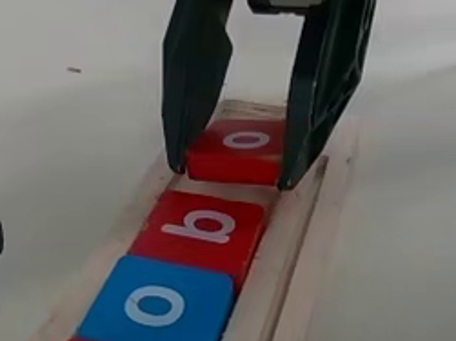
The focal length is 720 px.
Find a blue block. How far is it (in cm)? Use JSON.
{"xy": [155, 309], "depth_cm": 16.1}
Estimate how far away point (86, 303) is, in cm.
16.8
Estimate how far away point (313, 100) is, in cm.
19.5
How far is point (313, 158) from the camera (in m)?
0.20
